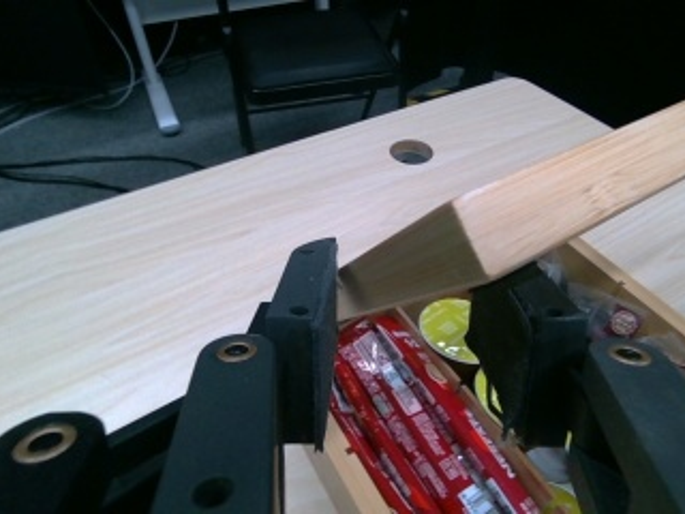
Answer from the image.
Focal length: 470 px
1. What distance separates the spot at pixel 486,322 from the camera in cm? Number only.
9
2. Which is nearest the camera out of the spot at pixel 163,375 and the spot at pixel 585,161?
spot at pixel 585,161
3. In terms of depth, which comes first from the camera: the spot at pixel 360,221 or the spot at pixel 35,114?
spot at pixel 360,221
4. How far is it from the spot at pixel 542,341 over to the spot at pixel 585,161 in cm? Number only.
3
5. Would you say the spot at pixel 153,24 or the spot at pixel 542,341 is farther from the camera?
spot at pixel 153,24
